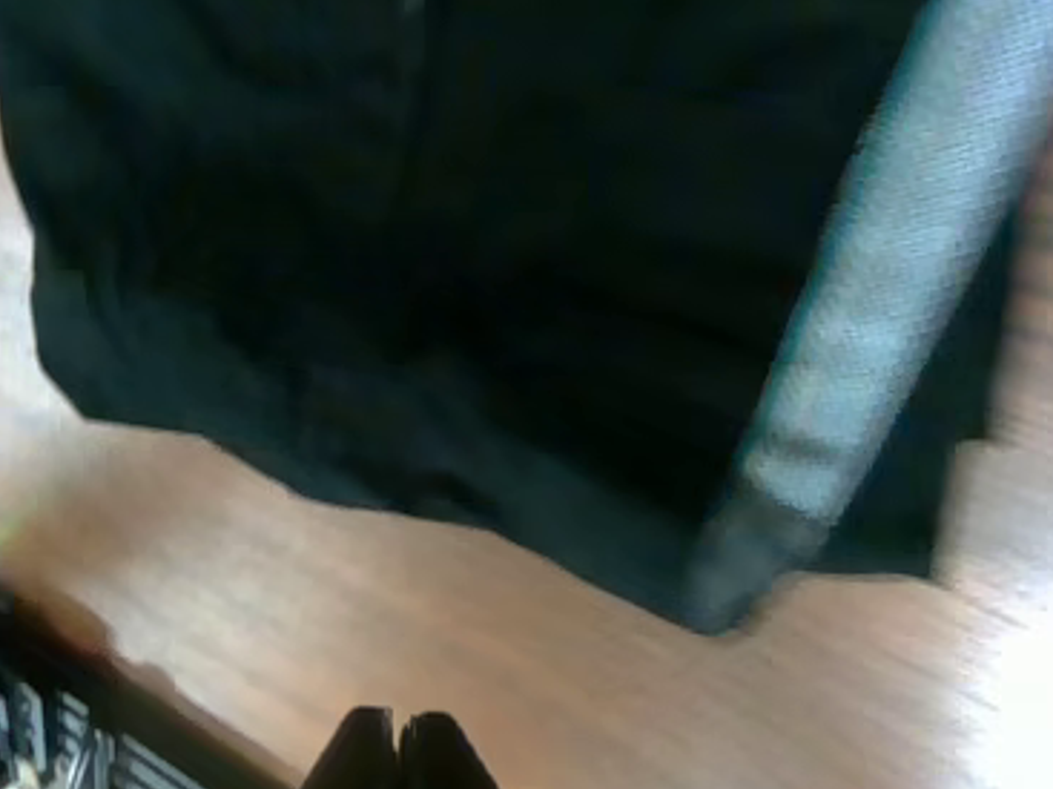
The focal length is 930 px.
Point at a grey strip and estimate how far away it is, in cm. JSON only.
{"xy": [896, 245], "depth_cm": 20.5}
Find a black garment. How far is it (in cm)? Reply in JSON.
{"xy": [463, 190], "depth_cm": 25.6}
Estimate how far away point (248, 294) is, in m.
0.309
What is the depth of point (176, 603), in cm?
41.1
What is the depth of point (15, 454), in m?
0.428
